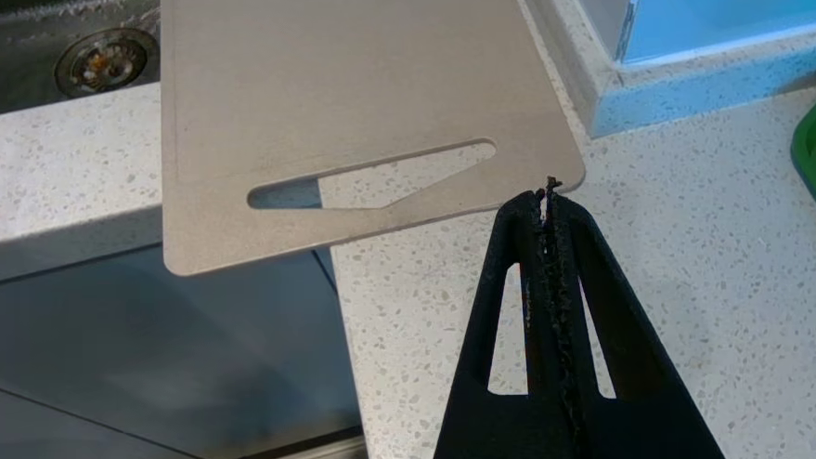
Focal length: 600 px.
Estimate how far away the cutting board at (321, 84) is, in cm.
39.3
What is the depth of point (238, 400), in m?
0.736
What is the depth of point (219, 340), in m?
0.558
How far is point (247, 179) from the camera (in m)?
0.359
